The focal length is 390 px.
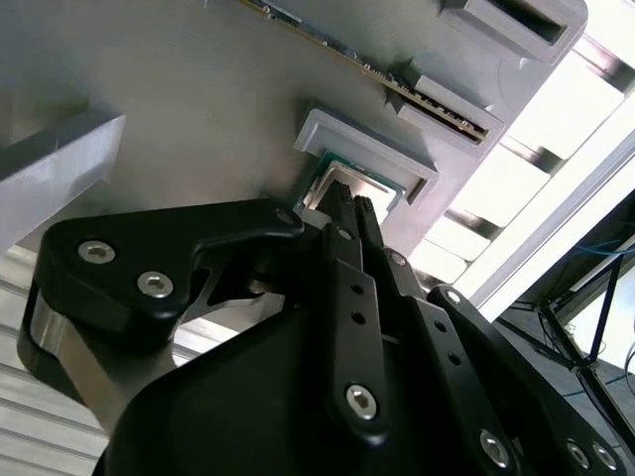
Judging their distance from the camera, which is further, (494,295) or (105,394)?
(494,295)

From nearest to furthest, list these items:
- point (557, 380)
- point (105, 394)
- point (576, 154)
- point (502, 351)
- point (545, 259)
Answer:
1. point (105, 394)
2. point (502, 351)
3. point (576, 154)
4. point (545, 259)
5. point (557, 380)

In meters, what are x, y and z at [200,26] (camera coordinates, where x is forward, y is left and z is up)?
(0.142, 0.042, 0.077)

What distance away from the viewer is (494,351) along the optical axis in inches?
3.99

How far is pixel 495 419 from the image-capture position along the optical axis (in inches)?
2.86

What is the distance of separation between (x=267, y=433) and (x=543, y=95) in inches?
6.41

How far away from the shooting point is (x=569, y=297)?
3.628 ft

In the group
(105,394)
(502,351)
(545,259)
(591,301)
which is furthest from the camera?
(591,301)

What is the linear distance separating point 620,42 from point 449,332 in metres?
0.137

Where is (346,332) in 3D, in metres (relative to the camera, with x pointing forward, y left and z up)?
(0.078, -0.006, -0.019)

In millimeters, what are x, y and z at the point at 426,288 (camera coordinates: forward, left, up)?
(210, -59, -28)

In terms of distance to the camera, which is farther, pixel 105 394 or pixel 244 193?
pixel 244 193

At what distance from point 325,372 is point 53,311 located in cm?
5.3

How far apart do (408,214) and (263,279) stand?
9.1 centimetres

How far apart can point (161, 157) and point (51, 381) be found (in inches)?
4.27

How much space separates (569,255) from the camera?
1180 mm

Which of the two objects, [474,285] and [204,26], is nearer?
[204,26]

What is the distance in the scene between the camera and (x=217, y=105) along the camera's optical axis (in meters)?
0.157

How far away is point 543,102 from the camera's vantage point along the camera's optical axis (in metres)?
0.157

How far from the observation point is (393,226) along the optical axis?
182 mm

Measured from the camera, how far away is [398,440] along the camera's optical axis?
0.220ft

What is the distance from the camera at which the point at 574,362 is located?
37.35 inches

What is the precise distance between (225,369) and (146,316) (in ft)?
0.054
